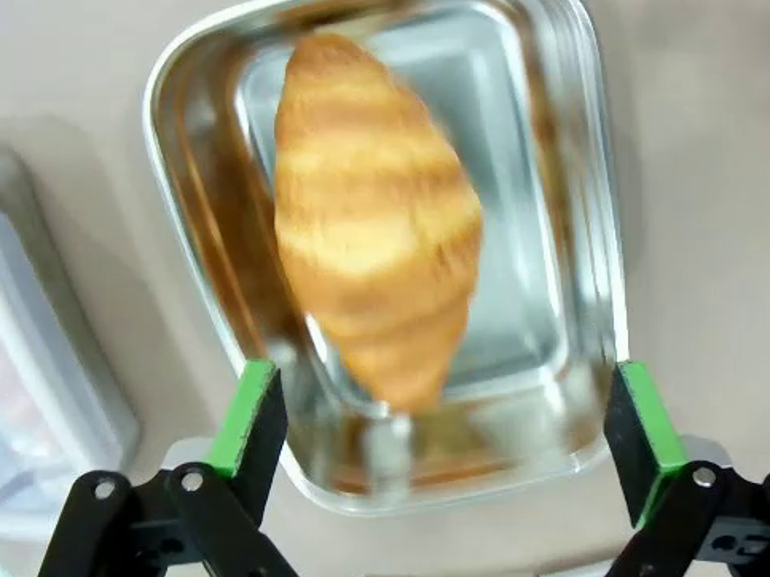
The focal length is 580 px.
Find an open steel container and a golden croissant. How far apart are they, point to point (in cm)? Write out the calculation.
Open steel container: pixel (569, 59), depth ≈ 15.7 cm
Golden croissant: pixel (375, 235), depth ≈ 16.8 cm
Offset in the image plane ≈ 7.5 cm
Depth offset = 16.8 - 15.7 = 1.1 cm
Distance = sqrt(offset in the image plane^2 + depth offset^2) = sqrt(7.5^2 + 1.1^2) = 7.6 cm
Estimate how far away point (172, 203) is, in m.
0.156
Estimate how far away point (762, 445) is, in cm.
27.3
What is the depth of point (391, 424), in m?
0.233
